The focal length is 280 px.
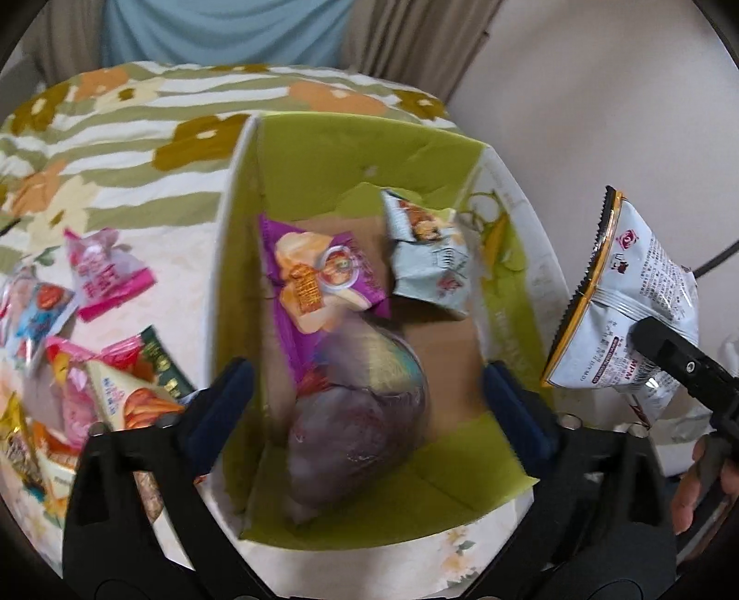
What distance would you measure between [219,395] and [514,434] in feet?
0.32

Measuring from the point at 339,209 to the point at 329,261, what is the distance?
131mm

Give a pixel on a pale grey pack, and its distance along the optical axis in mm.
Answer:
(430,259), 229 mm

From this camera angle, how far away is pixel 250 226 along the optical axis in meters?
0.21

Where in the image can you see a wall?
(601,116)

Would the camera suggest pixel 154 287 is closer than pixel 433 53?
Yes

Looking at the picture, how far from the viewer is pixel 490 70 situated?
0.83 metres

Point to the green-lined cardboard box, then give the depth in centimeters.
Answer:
(351, 134), 24.2 centimeters

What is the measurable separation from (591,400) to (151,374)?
14.15 inches

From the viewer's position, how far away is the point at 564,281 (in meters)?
0.19

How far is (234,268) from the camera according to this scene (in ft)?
0.55

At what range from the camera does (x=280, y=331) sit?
0.573 ft

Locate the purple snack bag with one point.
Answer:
[356,429]

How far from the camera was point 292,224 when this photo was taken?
294 mm

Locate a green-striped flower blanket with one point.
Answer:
(139, 116)

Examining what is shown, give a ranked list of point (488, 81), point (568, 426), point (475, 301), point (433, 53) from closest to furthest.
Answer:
point (568, 426) < point (475, 301) < point (488, 81) < point (433, 53)

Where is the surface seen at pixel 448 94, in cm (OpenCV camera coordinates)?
(36.9, -87.9, 108.6)

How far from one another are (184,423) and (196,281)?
8.68 inches

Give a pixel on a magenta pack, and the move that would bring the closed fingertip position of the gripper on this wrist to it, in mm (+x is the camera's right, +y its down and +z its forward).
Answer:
(319, 286), offset (-33, -32, 55)

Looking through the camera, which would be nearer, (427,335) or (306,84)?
(427,335)

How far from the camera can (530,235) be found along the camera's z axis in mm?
228

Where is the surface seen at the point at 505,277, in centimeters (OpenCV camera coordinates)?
(13.3, -0.6, 25.7)

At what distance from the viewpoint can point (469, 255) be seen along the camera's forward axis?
0.31 m
